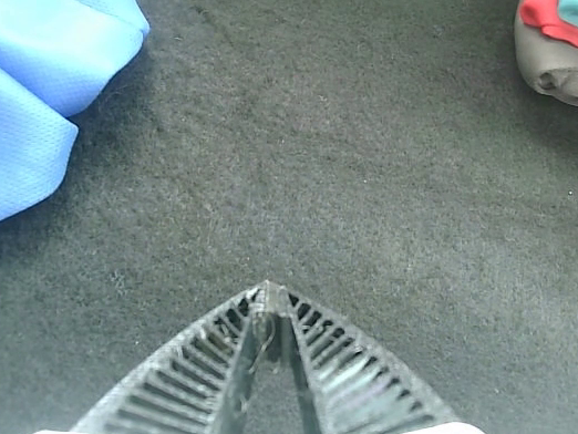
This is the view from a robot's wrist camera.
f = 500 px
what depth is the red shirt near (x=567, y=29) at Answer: about 204 mm
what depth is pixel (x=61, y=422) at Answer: about 156 mm
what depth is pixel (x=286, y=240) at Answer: about 187 mm
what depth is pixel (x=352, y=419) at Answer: about 84 mm
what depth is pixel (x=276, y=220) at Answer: about 191 mm
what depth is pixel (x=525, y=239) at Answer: about 196 mm
